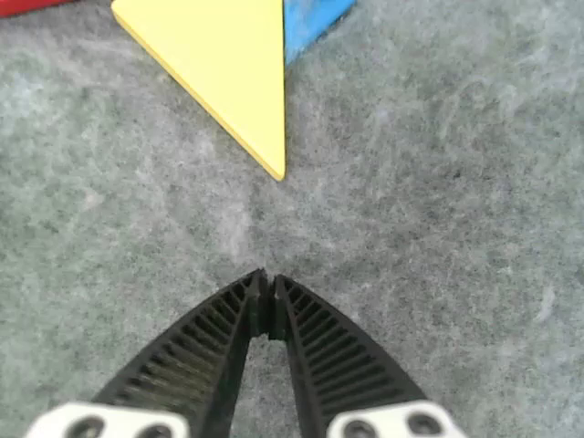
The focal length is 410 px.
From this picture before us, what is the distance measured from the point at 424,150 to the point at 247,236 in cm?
6.6

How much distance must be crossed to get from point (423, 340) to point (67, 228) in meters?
0.117

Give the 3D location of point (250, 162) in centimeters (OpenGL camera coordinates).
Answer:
(-1.6, 1.8, -13.0)

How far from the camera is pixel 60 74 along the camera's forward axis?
122 mm

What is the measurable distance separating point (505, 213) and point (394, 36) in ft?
0.233

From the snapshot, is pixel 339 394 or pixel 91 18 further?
pixel 91 18

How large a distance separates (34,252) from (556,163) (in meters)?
0.173

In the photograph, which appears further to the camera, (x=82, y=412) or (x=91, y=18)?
(x=91, y=18)

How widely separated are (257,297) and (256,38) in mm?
76

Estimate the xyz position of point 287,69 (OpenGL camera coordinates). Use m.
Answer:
(-0.004, 0.048, -0.132)

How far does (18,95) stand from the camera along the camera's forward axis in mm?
120

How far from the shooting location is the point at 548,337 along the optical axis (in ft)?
0.477

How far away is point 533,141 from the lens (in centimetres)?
14.6

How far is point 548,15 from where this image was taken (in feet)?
0.484

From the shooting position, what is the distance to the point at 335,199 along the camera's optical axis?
134 mm

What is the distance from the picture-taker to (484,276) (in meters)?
0.142

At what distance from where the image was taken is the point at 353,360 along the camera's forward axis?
3.56 inches

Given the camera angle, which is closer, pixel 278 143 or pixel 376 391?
pixel 376 391

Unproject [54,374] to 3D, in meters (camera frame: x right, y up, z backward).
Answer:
(-0.072, -0.045, -0.120)

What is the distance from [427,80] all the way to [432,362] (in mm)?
95

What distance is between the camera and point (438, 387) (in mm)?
138
